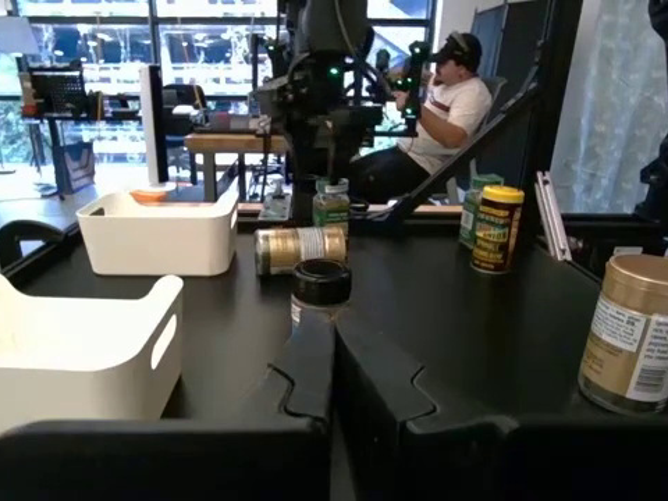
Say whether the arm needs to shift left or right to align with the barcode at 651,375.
right
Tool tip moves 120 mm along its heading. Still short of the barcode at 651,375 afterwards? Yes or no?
yes
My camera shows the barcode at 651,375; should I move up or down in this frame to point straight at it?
down
